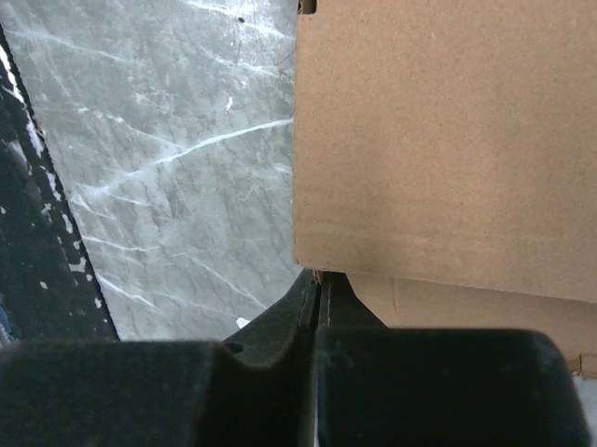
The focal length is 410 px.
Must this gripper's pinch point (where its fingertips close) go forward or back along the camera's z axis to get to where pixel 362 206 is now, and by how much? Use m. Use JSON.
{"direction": "back", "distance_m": 0.051}

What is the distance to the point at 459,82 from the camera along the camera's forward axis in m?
0.085

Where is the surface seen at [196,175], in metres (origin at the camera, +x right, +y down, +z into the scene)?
(-0.043, -0.020, 0.177)

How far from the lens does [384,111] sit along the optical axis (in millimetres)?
90

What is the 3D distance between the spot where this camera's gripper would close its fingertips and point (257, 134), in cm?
6.1

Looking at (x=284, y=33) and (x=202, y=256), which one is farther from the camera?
(x=202, y=256)

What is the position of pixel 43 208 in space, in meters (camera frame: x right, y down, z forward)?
(-0.119, -0.007, 0.203)

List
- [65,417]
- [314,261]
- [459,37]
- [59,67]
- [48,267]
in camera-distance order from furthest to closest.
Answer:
[48,267]
[59,67]
[314,261]
[459,37]
[65,417]

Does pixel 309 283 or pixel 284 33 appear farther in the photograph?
pixel 284 33

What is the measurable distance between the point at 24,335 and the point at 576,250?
10.50 inches

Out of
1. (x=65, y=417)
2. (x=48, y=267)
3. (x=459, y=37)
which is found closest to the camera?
(x=65, y=417)

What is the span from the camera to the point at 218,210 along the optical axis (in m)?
0.181

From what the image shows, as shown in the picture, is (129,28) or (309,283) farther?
(129,28)

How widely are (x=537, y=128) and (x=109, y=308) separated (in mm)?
209

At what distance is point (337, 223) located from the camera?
0.333 feet

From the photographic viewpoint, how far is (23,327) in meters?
0.235

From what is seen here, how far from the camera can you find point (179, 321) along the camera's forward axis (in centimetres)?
20.8

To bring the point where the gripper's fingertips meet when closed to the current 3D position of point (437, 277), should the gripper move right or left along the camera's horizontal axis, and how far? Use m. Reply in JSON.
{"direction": "right", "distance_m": 0.025}

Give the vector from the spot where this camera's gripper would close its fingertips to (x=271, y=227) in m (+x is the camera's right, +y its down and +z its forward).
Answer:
(-0.021, -0.016, 0.028)

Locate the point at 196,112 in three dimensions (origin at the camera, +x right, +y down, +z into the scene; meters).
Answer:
(-0.041, -0.045, 0.167)

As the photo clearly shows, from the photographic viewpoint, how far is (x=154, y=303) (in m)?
0.208

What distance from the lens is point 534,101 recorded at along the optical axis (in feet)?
0.269

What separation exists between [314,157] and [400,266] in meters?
0.035

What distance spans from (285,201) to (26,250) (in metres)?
0.138

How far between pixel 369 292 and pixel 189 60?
11.2 cm

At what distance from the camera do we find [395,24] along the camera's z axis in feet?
0.278

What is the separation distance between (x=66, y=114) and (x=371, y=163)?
0.489ft
